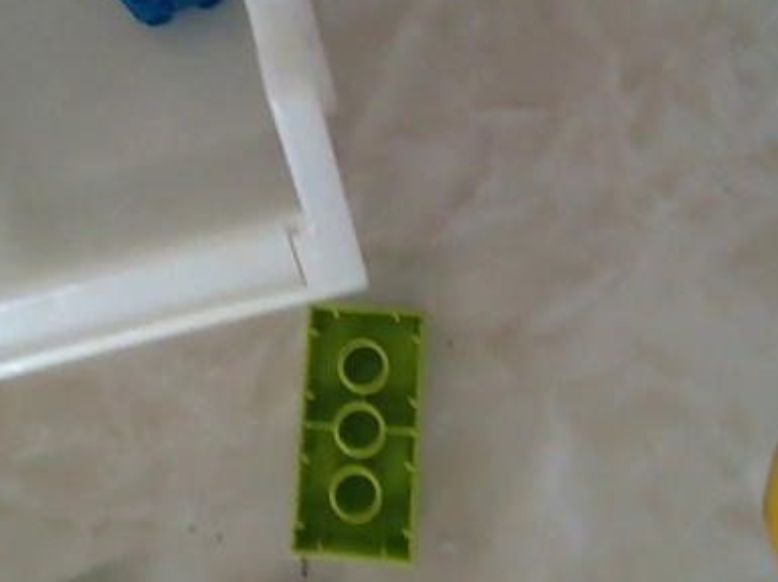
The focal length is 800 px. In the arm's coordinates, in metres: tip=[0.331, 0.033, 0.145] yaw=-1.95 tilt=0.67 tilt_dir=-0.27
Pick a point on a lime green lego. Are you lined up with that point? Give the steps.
Lime green lego: pixel (356, 433)
Where the gripper would land if lowered vertically: (412, 405)
Gap right in the picture ≈ -0.014 m
Gap up in the picture ≈ -0.008 m
Picture right, in the arm's axes = (cos(yaw), sin(yaw)) = (cos(-1.95), sin(-1.95)) = (-0.370, -0.929)
Picture up, in the arm's axes = (-sin(yaw), cos(yaw)) = (0.929, -0.370)
Move = gap right × picture right + gap up × picture up = -0.014 × (-0.370, -0.929) + (-0.008) × (0.929, -0.370) = (-0.002, 0.016) m
New position = tip + move = (0.331, 0.033) + (-0.002, 0.016) = (0.329, 0.049) m
Distance to move = √((-0.002)² + 0.016²) = 0.016 m
Lined up (within 0.02 m)? 0.016 < 0.02, so yes
